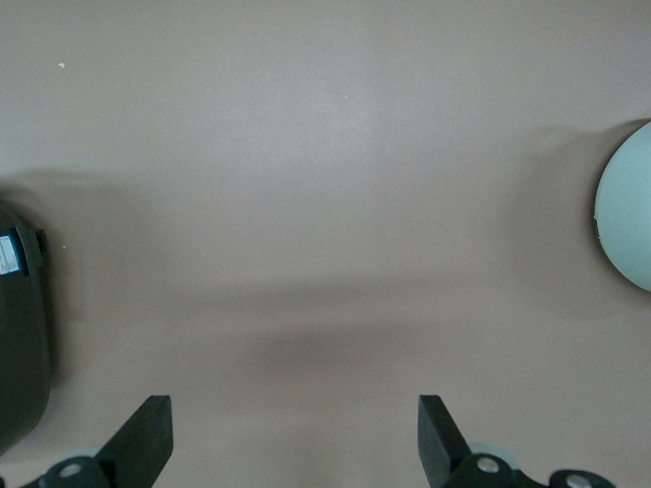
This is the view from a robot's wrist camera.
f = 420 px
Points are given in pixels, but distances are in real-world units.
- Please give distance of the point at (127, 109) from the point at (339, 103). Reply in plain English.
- About 0.286 m, straight-line.
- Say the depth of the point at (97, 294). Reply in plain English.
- About 0.595 m.
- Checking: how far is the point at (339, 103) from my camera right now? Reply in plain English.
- The depth is 0.559 m.
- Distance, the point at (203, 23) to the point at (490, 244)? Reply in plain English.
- Just about 0.486 m.
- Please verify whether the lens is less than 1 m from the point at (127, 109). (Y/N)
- Y
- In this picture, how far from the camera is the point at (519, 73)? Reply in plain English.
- It's roughly 0.553 m from the lens.
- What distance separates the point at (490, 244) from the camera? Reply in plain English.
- That's 0.582 m.
